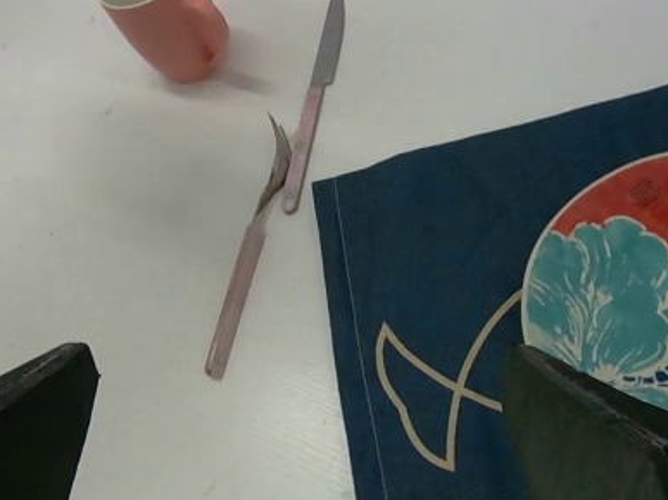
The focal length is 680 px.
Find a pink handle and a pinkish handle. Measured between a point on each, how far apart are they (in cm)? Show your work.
Pink handle: pixel (207, 23), depth ≈ 54.5 cm
Pinkish handle: pixel (254, 237), depth ≈ 50.9 cm
Difference in the image plane ≈ 17.8 cm
Depth difference = 54.5 - 50.9 = 3.6 cm
Straight-line distance = √(difference in the image plane² + depth difference²) = √(17.8² + 3.6²) = 18.2 cm
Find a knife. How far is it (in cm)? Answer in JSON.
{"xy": [323, 78], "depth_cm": 55.8}
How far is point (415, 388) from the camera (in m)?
0.419
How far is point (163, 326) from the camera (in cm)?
49.8
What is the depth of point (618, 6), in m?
0.507
